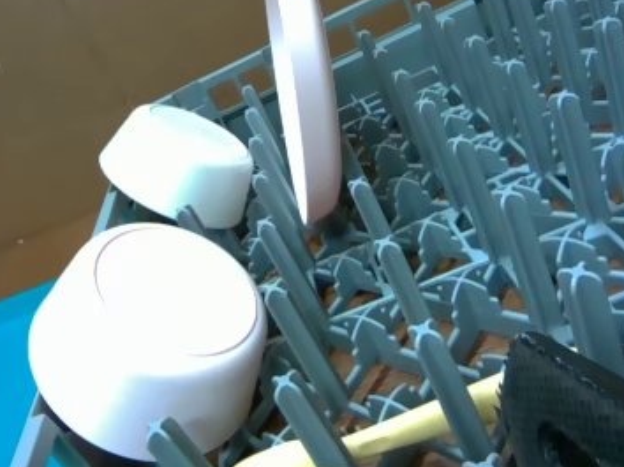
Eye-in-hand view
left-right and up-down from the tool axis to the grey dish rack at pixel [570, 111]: right by 0.161 metres, down by 0.024 metres
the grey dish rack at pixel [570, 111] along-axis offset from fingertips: 0.184 metres
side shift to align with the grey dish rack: right by 0.161 metres
